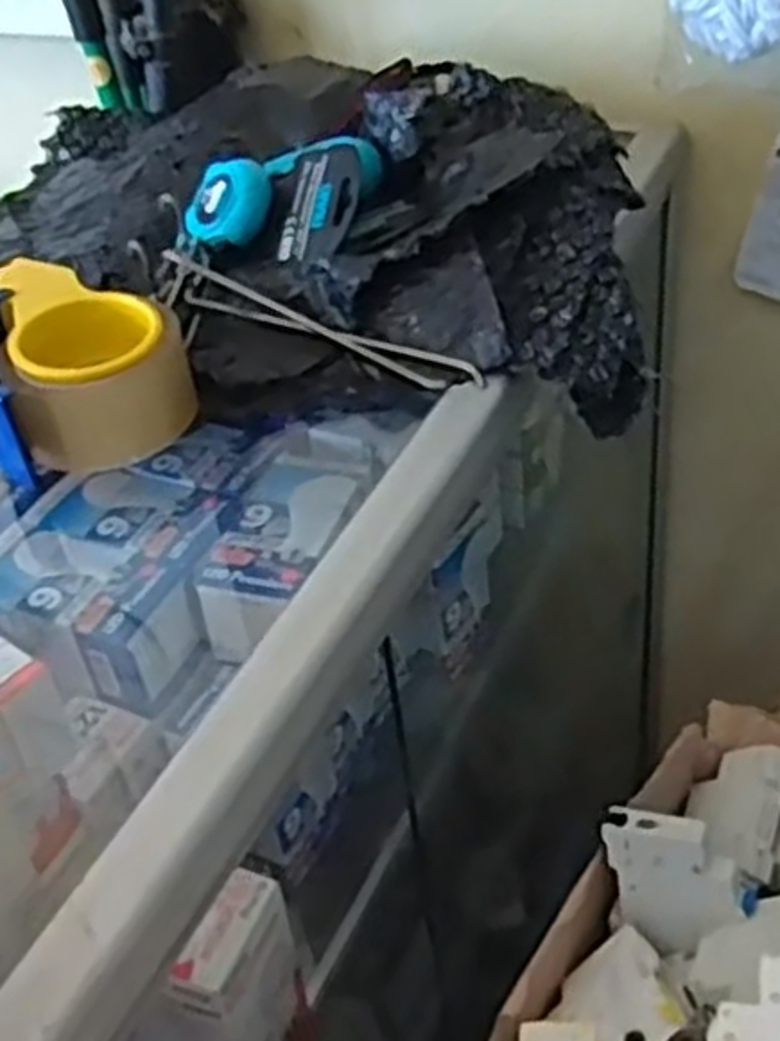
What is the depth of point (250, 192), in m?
0.685
